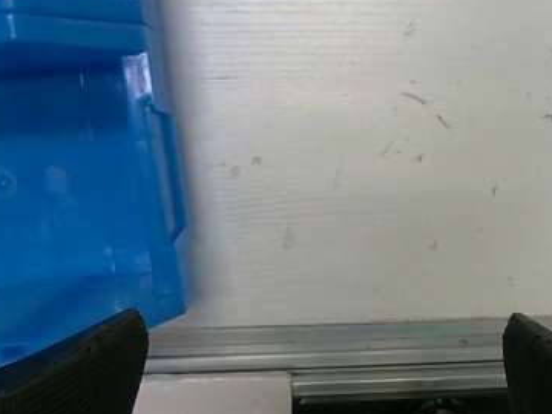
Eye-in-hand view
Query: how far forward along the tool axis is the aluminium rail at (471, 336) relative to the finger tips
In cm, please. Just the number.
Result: 13.3
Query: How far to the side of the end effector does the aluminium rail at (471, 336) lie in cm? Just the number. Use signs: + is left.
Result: -8.7
